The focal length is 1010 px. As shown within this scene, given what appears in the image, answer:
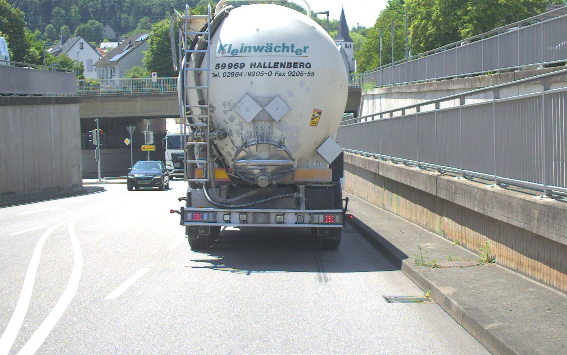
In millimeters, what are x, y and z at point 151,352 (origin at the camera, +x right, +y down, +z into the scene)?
(-1024, 1395, 7960)

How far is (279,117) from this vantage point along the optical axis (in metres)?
14.0

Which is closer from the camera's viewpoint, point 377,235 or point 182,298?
point 182,298

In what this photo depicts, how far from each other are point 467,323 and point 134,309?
3.29 m

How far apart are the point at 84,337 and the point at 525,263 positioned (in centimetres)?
544

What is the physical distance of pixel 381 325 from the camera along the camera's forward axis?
370 inches

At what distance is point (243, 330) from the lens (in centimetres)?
909

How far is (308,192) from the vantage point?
14.7 metres

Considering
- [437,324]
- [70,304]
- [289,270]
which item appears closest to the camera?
[437,324]

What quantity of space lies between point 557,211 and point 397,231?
8907 millimetres

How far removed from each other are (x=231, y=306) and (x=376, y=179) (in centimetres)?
2109

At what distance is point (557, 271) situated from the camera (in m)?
10.2

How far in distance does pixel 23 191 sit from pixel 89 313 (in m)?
28.6

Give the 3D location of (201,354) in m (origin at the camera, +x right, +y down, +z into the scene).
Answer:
(-0.63, 1.41, 7.96)

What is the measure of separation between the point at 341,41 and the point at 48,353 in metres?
7.83

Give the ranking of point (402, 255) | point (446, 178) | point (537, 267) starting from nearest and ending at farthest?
point (537, 267) → point (402, 255) → point (446, 178)

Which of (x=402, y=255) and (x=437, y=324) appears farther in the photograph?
(x=402, y=255)

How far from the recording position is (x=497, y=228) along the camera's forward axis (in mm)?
13207

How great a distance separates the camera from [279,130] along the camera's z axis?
14029mm

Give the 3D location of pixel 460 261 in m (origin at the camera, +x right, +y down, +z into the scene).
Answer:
(2.34, 1.14, 13.24)

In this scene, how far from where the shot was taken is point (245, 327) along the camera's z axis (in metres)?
9.20

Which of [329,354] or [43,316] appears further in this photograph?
[43,316]

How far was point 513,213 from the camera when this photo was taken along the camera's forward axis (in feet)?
39.2
